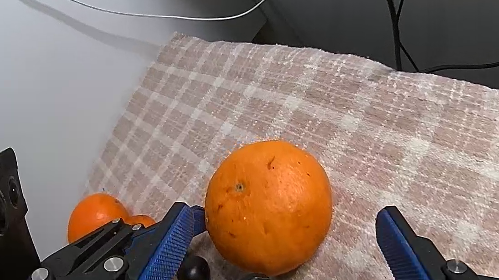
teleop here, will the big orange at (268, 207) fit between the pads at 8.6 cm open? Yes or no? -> yes
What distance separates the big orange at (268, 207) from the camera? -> roughly 122 mm
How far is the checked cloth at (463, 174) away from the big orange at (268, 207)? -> roughly 109 mm
